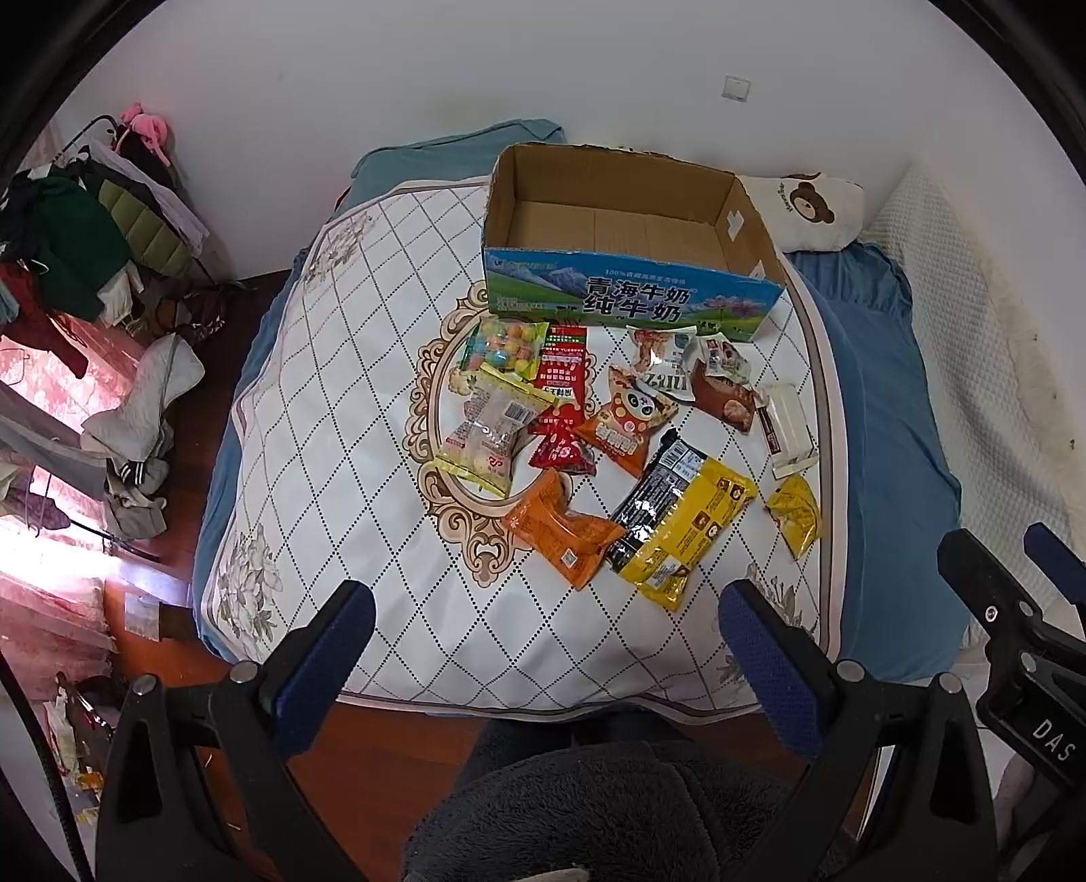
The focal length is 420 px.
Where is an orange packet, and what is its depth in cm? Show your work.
Location: (575, 540)
Edges: (524, 493), (601, 560)
Apparent size = sqrt((601 - 524)**2 + (560 - 493)**2) = 102 px
Physical size ~ 8.3 cm
Depth = focal length * physical size / apparent size = 420 * 8.3 / 102 = 34.2 cm
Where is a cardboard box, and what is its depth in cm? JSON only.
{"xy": [590, 234], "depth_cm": 47.4}
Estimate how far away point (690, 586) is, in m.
0.33
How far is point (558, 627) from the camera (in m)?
0.31
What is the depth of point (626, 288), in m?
0.35
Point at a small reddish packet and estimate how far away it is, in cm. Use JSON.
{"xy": [620, 427], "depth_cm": 37.1}
